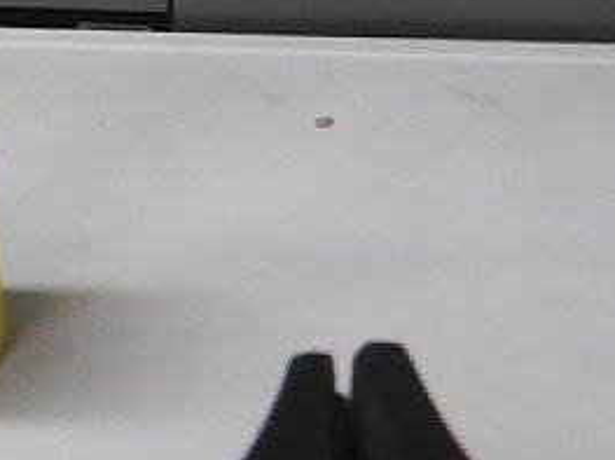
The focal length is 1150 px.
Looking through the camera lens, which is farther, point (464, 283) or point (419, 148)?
point (419, 148)

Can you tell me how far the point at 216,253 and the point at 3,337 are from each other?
85 mm

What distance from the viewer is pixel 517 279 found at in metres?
0.425

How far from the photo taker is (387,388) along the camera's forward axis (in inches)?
4.10

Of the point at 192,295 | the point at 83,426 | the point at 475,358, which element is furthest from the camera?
the point at 192,295

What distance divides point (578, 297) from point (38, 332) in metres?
0.189

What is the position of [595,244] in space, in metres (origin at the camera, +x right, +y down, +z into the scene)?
(0.111, 0.005, 0.443)

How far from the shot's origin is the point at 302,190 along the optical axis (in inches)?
18.62

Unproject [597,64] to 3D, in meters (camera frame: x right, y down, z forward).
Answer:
(0.146, -0.083, 0.570)

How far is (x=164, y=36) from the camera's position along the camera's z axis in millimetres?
593

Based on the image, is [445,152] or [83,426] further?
[445,152]

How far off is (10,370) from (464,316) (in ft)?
0.502

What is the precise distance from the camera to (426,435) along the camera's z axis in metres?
0.095

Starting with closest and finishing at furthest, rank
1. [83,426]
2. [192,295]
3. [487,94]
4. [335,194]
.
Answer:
1. [83,426]
2. [192,295]
3. [335,194]
4. [487,94]

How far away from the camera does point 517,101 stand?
1.760 ft

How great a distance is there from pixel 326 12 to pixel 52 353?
27.6cm

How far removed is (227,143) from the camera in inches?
19.85

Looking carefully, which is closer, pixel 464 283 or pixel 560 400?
pixel 560 400

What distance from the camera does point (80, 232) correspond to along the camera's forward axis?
446mm

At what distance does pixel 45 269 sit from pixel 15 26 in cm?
22.9

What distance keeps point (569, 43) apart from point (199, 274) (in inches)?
10.50

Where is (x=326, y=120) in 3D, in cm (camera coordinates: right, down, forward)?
(0.8, -5.0, 52.0)

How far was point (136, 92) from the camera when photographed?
542mm
